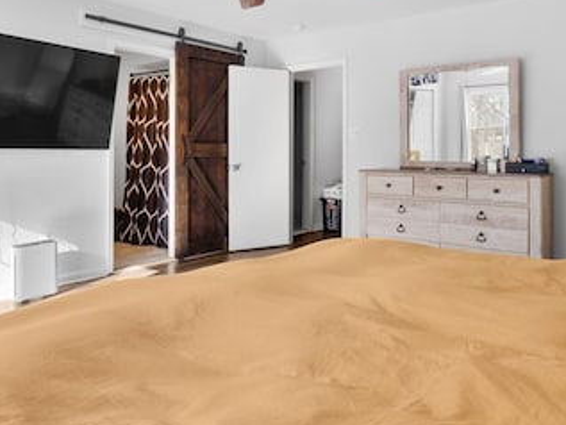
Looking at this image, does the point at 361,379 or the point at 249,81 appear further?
the point at 249,81

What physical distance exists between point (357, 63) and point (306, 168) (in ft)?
6.80

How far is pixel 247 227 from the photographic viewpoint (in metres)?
5.90

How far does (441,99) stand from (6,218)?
3657 mm

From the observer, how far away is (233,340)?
1331 millimetres

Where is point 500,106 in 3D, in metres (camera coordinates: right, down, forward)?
(1.80, -0.89, 4.61)

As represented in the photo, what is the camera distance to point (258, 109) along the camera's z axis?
5864 mm

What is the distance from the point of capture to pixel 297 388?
1.03m

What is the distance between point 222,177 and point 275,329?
4.46 meters

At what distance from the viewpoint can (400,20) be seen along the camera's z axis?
513 centimetres

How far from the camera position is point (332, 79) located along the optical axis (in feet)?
23.1

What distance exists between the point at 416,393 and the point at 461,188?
3.60 metres

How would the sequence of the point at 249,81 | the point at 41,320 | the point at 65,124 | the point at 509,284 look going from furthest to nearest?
1. the point at 249,81
2. the point at 65,124
3. the point at 509,284
4. the point at 41,320

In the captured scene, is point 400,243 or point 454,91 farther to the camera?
point 454,91

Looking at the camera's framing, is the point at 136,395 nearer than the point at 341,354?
Yes

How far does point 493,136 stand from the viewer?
184 inches

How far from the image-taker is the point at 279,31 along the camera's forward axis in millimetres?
5719

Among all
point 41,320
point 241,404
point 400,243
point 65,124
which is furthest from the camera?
point 65,124

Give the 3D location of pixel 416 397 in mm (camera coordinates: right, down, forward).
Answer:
(238, 325, 1044)

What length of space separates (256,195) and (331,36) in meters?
1.83

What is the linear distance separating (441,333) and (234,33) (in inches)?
195

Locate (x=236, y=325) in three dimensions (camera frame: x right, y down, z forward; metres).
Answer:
(-0.12, 0.27, 1.41)

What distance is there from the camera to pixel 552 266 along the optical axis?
77.2 inches
